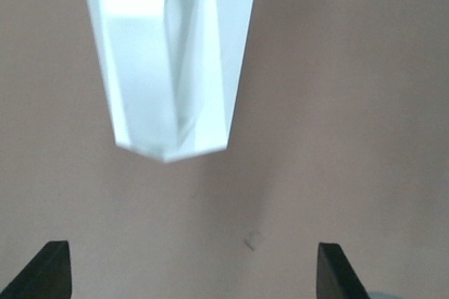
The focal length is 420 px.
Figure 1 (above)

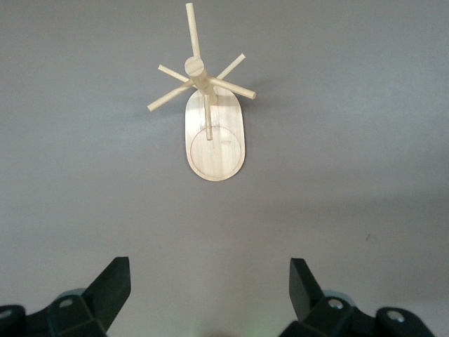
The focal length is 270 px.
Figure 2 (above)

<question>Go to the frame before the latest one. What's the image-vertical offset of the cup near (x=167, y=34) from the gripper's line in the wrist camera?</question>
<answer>3.8 in up</answer>
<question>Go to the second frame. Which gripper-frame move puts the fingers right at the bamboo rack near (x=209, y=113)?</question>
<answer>0.8 in to the left, 5.4 in up, 12.9 in forward</answer>
